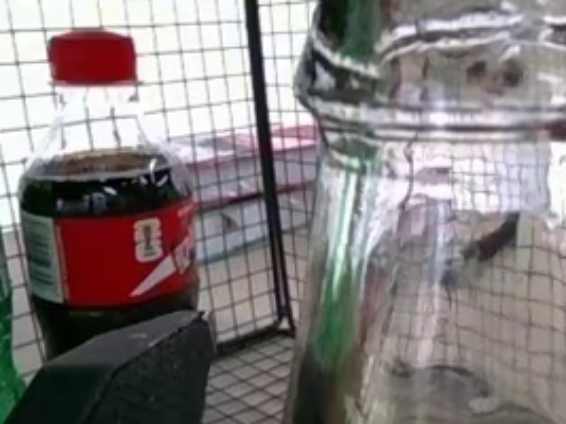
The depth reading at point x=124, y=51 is 30.9cm.
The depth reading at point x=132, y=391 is 7.8cm.
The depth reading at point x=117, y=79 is 30.9cm.
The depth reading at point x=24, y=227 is 33.0cm.
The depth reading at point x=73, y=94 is 31.2cm.
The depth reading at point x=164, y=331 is 9.2cm.
